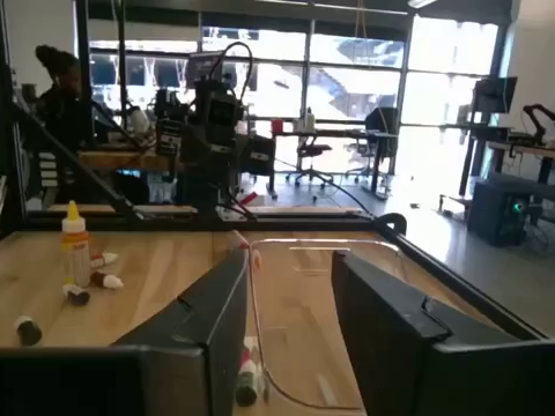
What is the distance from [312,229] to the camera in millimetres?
803

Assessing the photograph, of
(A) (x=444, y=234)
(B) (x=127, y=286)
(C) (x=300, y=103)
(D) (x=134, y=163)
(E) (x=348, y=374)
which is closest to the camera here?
(E) (x=348, y=374)

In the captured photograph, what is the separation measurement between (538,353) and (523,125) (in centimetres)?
474.4

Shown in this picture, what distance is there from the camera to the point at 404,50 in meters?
4.22

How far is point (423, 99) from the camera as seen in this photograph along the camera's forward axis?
14.460 feet

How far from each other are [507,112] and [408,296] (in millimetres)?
4545

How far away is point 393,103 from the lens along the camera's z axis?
14.213ft

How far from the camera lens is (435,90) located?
4415mm

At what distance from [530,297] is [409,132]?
2404mm

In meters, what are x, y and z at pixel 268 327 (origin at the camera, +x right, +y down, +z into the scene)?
(-0.011, 0.141, 0.442)

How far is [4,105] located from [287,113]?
352.8 centimetres

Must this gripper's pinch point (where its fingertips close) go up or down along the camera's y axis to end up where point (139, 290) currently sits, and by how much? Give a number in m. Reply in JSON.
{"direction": "down", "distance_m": 0.094}

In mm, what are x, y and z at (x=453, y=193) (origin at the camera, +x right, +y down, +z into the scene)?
(2012, -166, 4361)

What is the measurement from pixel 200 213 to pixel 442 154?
171.99 inches

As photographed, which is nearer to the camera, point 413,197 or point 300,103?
point 300,103

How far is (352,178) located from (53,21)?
10.541ft

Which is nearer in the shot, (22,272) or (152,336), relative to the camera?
(152,336)

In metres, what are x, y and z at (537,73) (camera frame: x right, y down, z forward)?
(2.717, -1.411, 4.005)

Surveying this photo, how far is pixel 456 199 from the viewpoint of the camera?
3943 mm

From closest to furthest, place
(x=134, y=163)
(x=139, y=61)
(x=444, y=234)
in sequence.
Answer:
1. (x=134, y=163)
2. (x=139, y=61)
3. (x=444, y=234)

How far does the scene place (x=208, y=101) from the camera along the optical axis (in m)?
0.59

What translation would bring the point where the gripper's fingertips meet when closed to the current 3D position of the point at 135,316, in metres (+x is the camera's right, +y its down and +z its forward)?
(-0.176, 0.111, 0.334)

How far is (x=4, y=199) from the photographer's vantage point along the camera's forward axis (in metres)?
0.65

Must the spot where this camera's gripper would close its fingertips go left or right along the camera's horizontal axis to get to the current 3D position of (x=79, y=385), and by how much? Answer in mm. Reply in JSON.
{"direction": "left", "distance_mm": 24}

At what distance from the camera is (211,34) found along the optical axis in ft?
11.92

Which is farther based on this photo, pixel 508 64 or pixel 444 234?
pixel 508 64

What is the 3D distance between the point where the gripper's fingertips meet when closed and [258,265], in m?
0.51
